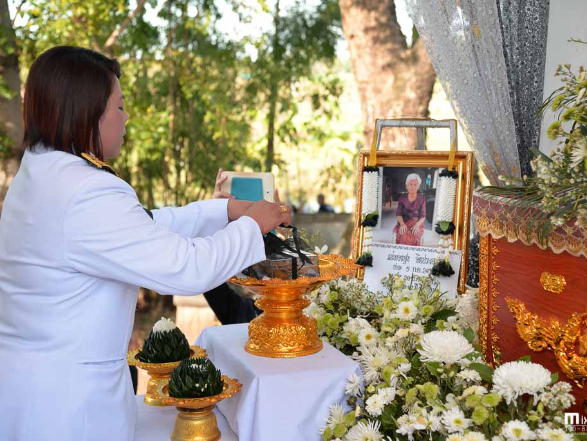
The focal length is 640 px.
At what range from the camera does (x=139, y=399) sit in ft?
6.57

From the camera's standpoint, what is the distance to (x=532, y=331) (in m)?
1.74

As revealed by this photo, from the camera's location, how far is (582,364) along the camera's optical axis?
1581 mm

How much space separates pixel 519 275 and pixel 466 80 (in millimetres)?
889

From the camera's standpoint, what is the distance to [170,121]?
5958 mm

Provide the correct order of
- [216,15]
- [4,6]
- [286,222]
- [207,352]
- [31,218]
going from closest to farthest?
[31,218] < [286,222] < [207,352] < [4,6] < [216,15]

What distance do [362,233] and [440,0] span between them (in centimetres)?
93

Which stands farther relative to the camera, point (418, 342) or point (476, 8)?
point (476, 8)

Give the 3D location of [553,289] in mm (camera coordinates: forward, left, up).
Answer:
(1661, -682, -180)

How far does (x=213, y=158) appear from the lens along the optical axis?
243 inches

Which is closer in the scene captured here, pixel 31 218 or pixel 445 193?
pixel 31 218

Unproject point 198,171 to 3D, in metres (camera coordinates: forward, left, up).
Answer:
(6.10, 0.91, 0.47)

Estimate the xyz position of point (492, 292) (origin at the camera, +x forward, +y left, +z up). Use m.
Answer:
(1.96, -0.62, -0.22)

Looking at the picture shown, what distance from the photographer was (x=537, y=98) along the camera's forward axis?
2.39 m

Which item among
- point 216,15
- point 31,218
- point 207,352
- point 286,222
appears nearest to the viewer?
point 31,218

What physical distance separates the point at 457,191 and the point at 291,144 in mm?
4351

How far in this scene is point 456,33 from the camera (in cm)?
236

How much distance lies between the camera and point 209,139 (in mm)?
6166

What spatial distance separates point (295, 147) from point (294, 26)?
6.02ft

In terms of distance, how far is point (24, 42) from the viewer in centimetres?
473

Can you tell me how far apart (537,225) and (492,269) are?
1.07 ft

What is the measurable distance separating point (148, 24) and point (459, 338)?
4.77m
